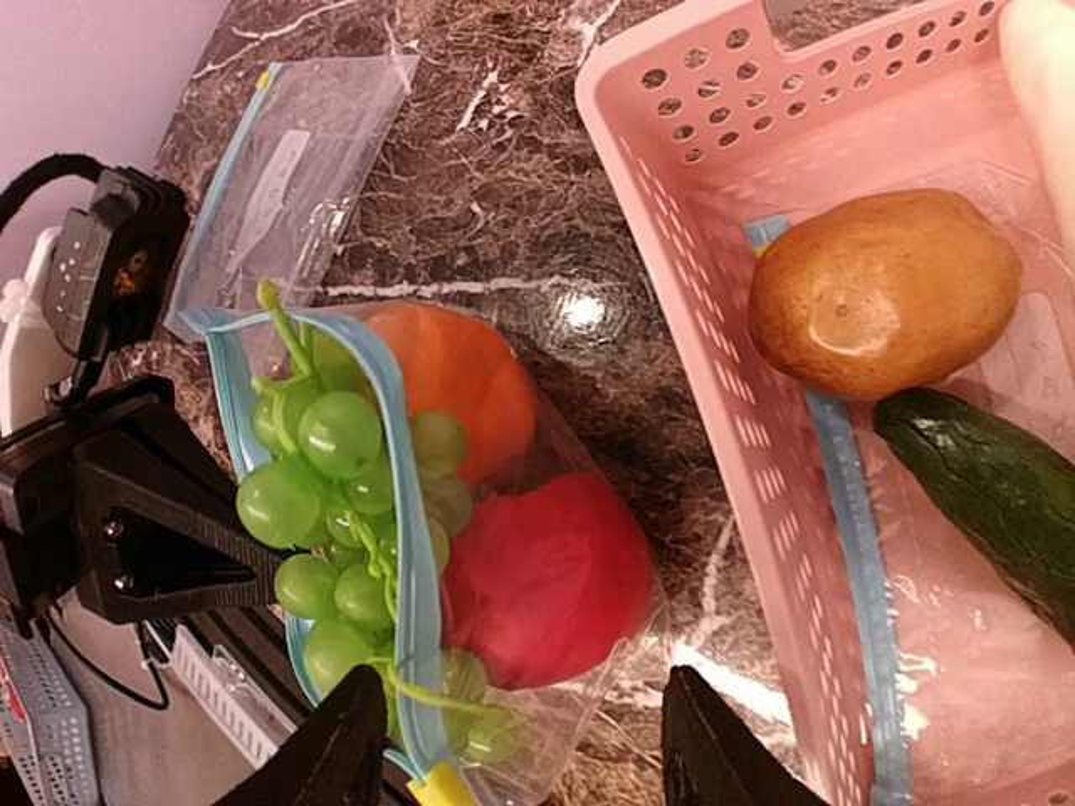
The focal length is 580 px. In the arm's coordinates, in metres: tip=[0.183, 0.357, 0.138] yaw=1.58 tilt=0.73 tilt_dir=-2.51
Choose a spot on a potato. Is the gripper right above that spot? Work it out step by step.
Potato: at (891, 289)
Where the gripper would land: (643, 609)
Gap right in the picture ~ 0.074 m
Gap up in the picture ~ 0.084 m
Picture right, in the arm's axes = (cos(yaw), sin(yaw)) = (cos(1.58), sin(1.58)) = (-0.009, 1.000)
Picture up, in the arm's axes = (-sin(yaw), cos(yaw)) = (-1.000, -0.009)
Move = gap right * picture right + gap up * picture up = 0.074 * (-0.009, 1.000) + 0.084 * (-1.000, -0.009) = (-0.085, 0.073) m
Goal = tip + move = (0.183, 0.357) + (-0.085, 0.073) = (0.098, 0.430) m
Distance to move = sqrt((-0.085)**2 + 0.073**2) = 0.112 m
Lined up (within 0.02 m)? 0.112 >= 0.02, so no
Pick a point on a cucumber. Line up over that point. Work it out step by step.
Cucumber: at (998, 482)
Where the gripper would land: (643, 609)
Gap right in the picture ~ 0.108 m
Gap up in the picture ~ 0.032 m
Picture right, in the arm's axes = (cos(yaw), sin(yaw)) = (cos(1.58), sin(1.58)) = (-0.009, 1.000)
Picture up, in the arm's axes = (-sin(yaw), cos(yaw)) = (-1.000, -0.009)
Move = gap right * picture right + gap up * picture up = 0.108 * (-0.009, 1.000) + 0.032 * (-1.000, -0.009) = (-0.033, 0.108) m
Goal = tip + move = (0.183, 0.357) + (-0.033, 0.108) = (0.150, 0.465) m
Distance to move = sqrt((-0.033)**2 + 0.108**2) = 0.113 m
Lined up before the move (within 0.02 m)? 0.113 >= 0.02, so no
